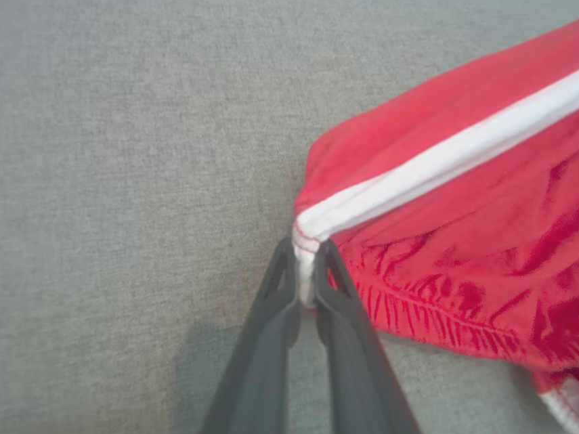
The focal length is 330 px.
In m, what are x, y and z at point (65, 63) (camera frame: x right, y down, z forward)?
(-0.099, -0.068, 0.150)

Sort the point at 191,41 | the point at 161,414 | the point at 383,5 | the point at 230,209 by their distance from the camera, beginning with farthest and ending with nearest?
1. the point at 383,5
2. the point at 191,41
3. the point at 230,209
4. the point at 161,414

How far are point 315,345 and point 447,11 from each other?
0.249 meters

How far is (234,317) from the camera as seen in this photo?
0.409 feet

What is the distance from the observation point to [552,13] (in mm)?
275

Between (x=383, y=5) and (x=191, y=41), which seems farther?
(x=383, y=5)

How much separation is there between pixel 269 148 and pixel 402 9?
0.156 metres

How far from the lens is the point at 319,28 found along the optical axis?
0.190m

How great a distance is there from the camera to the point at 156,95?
0.151 meters

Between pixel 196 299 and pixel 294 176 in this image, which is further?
pixel 294 176

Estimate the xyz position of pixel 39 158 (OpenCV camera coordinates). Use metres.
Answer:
(-0.095, -0.023, 0.132)

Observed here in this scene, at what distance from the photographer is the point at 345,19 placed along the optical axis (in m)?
0.199

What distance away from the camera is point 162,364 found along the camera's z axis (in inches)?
4.56

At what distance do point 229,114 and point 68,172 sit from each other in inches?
2.68

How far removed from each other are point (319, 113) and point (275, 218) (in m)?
0.061

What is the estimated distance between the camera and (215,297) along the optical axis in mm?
126

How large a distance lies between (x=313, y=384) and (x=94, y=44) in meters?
0.176

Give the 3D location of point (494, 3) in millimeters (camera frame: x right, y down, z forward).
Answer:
(172, -180, 259)

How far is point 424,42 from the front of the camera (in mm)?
207

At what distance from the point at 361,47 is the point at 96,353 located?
7.64 inches

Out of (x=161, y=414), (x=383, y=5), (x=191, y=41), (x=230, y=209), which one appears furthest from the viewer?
(x=383, y=5)

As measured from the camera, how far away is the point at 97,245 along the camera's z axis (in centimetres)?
12.4

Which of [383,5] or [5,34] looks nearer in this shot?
[5,34]
